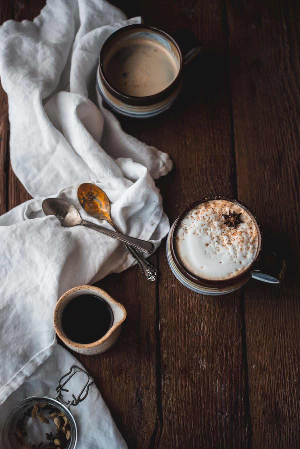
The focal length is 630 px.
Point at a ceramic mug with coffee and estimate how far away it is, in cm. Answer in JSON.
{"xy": [142, 70], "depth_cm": 77.0}
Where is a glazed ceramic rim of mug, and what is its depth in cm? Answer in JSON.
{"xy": [213, 281], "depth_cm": 65.8}
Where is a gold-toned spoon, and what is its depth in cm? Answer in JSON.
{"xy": [103, 213], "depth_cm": 73.6}
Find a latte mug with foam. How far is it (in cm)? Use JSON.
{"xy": [220, 248], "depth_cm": 67.4}
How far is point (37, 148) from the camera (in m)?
0.75
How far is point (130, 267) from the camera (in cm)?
73.9
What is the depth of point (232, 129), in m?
0.78
